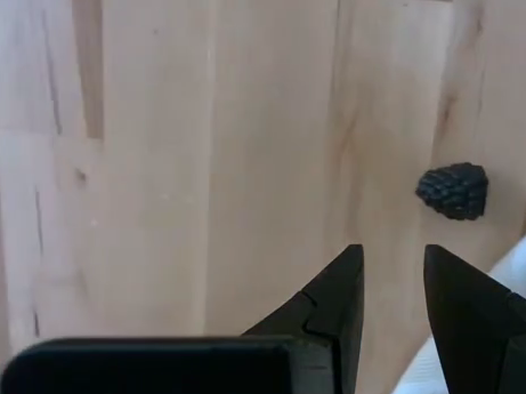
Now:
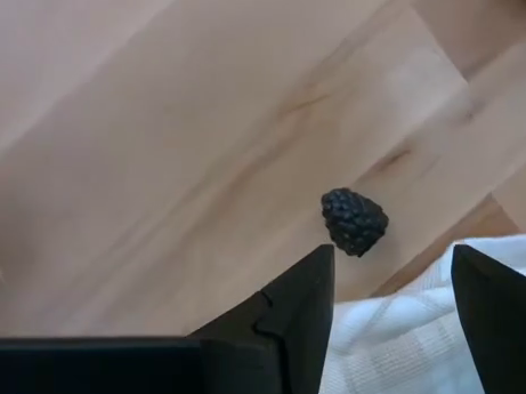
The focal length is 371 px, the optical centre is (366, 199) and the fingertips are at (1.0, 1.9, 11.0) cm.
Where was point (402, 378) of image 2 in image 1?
out of view
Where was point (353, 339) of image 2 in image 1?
out of view
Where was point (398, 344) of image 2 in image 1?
out of view
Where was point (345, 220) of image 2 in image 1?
[447, 197]
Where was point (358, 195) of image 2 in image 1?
[442, 169]
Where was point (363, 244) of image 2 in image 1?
[478, 204]
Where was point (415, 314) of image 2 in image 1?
out of view
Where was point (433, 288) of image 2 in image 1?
out of view
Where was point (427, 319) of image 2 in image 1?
out of view
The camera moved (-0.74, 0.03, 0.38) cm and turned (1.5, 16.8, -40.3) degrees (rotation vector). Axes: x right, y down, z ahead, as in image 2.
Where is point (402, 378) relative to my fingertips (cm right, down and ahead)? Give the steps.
In image 1: out of view, so can't triangulate
Depth ~ 14.0 cm
Right of the camera = (x - centre x) * depth / focal length = (402 - 366) * 14.0 / 371 = 1.4 cm
Down from the camera = (y - centre y) * depth / focal length = (378 - 199) * 14.0 / 371 = 6.8 cm
From the fingertips = (right, down, depth) - fingertips = (1.4, 6.8, 14.0) - (1.0, 1.9, 11.0) = (0.4, 4.9, 3.0) cm
If I closed now, would that point be between the fingertips? no
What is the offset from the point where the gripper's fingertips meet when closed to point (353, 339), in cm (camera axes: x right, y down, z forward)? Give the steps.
In image 1: out of view, so can't triangulate
Depth ~ 14.4 cm
Right of the camera = (x - centre x) * depth / focal length = (353 - 366) * 14.4 / 371 = -0.5 cm
Down from the camera = (y - centre y) * depth / focal length = (339 - 199) * 14.4 / 371 = 5.4 cm
From the fingertips = (right, down, depth) - fingertips = (-0.5, 5.4, 14.4) - (1.0, 1.9, 11.0) = (-1.5, 3.5, 3.4) cm
If I closed now, would that point be between the fingertips? no
